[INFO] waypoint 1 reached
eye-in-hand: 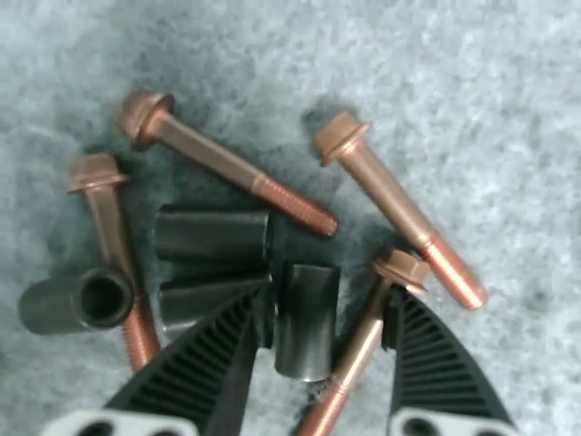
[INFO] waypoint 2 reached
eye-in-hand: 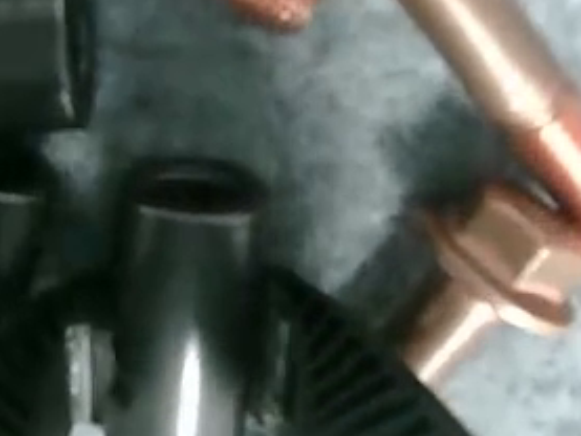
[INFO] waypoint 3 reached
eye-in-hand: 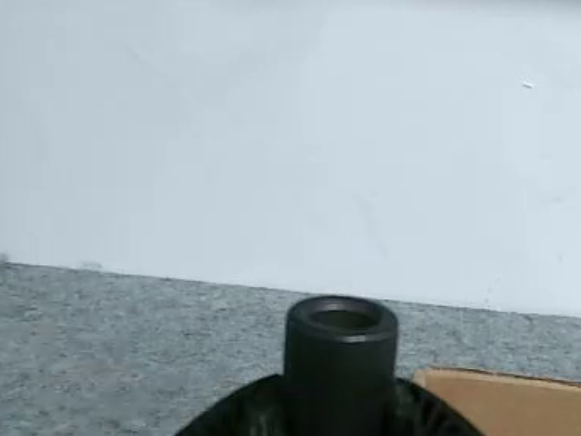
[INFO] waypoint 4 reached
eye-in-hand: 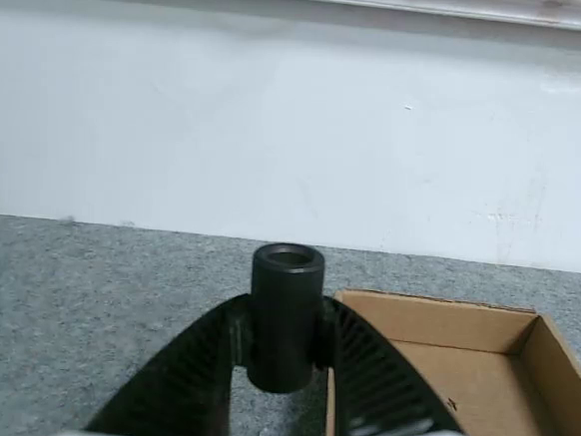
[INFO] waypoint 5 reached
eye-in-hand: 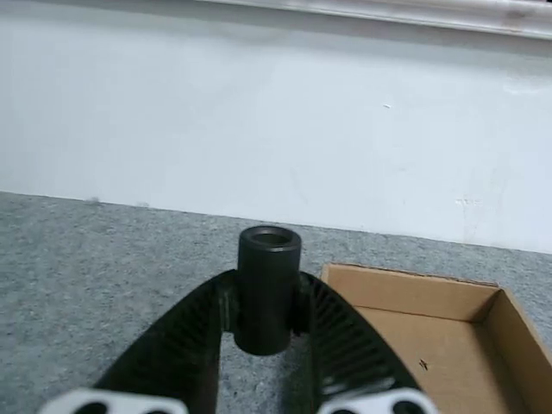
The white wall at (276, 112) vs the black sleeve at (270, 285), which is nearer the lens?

black sleeve

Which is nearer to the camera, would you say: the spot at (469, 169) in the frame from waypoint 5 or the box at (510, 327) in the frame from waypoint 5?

box at (510, 327) in the frame from waypoint 5

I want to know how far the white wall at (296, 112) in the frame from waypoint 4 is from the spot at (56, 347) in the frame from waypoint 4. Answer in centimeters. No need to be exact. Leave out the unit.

28

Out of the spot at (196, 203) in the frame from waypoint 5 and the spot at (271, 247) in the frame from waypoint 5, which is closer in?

spot at (271, 247) in the frame from waypoint 5

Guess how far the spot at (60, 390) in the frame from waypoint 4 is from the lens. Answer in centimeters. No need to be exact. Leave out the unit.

28

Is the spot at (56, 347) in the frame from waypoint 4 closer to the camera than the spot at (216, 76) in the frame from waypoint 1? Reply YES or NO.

NO.

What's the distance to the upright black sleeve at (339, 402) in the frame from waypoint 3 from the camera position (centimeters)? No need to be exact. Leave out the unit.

12

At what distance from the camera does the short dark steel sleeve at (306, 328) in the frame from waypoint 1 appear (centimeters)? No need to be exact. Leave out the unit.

12

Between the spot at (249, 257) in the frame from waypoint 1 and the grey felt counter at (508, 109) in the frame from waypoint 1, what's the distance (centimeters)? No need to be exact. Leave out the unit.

9

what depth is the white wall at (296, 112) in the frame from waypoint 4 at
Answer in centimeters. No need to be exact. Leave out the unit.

43

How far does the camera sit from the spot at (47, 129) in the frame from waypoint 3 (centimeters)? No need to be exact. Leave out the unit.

47

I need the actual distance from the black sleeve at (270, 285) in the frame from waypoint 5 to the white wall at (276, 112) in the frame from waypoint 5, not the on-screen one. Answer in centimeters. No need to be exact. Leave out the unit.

33

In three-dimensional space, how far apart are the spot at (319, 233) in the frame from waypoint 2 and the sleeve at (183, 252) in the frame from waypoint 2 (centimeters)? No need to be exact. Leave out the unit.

2

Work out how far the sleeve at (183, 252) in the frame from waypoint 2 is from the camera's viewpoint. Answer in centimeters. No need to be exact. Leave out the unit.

10

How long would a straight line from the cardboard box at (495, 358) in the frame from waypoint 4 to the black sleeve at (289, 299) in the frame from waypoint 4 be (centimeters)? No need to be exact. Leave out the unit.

28

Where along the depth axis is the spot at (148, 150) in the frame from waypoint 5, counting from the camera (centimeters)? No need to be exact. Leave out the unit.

46

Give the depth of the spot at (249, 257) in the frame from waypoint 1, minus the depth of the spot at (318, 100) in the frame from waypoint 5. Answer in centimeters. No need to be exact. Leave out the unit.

-30

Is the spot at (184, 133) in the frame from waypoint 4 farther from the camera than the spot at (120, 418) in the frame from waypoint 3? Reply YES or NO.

YES.

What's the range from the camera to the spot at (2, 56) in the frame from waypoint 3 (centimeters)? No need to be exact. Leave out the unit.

45

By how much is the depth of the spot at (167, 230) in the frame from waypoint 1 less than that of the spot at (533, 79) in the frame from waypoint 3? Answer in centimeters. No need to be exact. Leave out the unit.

30

